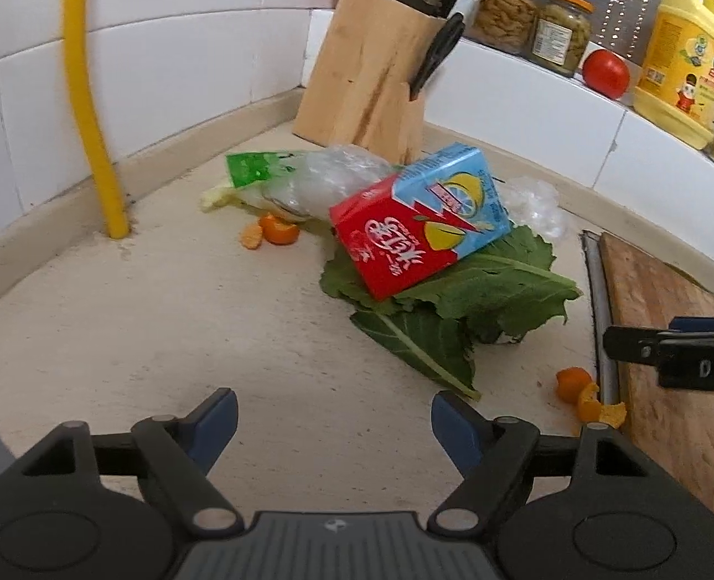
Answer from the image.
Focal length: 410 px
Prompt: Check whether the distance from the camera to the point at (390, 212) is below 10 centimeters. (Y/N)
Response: N

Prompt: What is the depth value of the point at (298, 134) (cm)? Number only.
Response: 50.9

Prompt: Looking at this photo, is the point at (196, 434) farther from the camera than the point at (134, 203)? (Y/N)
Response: N

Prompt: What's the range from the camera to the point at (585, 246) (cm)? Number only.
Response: 44.1

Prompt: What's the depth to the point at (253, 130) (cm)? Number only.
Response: 49.0

